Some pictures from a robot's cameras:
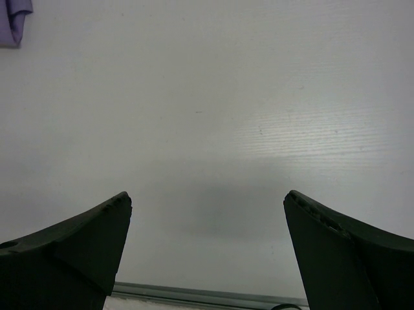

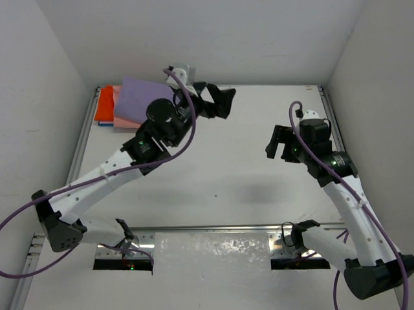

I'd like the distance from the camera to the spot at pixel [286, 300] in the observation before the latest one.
0.357 m
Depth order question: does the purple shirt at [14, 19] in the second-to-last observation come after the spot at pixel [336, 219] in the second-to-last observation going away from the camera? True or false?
true
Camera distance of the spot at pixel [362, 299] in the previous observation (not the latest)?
0.075 m
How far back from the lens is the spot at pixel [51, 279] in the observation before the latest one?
0.074 m
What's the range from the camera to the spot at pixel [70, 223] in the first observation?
0.095 m
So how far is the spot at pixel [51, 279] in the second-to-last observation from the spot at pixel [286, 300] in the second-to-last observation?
0.364 m
